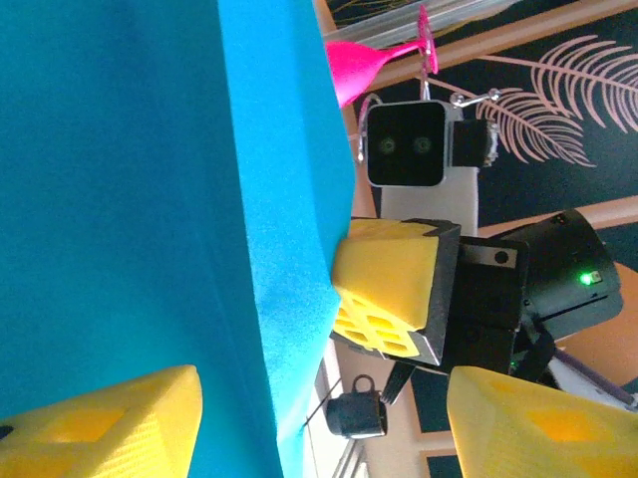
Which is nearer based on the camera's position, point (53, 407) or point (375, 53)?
point (53, 407)

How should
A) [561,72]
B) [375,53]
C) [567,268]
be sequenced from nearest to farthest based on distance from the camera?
[567,268] → [375,53] → [561,72]

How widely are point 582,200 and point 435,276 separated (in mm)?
676

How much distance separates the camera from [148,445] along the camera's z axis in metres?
0.067

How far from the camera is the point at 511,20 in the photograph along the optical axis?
71.4cm

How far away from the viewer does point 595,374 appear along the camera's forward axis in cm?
30.5

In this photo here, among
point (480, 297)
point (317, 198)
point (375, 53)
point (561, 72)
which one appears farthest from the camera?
point (561, 72)

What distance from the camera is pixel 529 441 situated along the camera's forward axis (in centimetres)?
6.0

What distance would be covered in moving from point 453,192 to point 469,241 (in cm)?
2.7

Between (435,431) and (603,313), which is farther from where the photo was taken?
(435,431)

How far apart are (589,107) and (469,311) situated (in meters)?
0.685

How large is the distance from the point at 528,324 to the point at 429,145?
136mm

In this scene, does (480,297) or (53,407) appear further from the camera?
(480,297)

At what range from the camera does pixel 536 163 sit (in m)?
0.691

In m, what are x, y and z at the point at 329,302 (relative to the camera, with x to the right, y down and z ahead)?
(0.004, 0.020, 0.128)

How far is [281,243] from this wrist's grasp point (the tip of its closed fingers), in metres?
0.040

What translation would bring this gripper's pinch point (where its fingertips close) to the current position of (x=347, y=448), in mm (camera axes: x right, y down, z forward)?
(49, 309, 556)

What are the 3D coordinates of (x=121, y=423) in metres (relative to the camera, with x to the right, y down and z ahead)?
(-0.033, 0.031, 0.066)

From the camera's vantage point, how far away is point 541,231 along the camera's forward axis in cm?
23.9

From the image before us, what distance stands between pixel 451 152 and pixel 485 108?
61.4 centimetres

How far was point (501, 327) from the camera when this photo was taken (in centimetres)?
17.2

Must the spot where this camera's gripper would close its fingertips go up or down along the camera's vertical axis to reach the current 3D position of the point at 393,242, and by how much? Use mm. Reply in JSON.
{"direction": "up", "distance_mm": 34}

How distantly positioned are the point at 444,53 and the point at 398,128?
2.155 ft

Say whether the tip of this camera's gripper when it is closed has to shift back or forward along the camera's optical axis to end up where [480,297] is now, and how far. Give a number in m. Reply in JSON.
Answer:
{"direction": "forward", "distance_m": 0.085}

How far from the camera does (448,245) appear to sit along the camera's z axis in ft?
0.483

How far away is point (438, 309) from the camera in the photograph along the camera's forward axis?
14.3 centimetres

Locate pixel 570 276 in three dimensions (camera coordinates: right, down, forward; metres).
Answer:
(0.146, 0.020, 0.225)
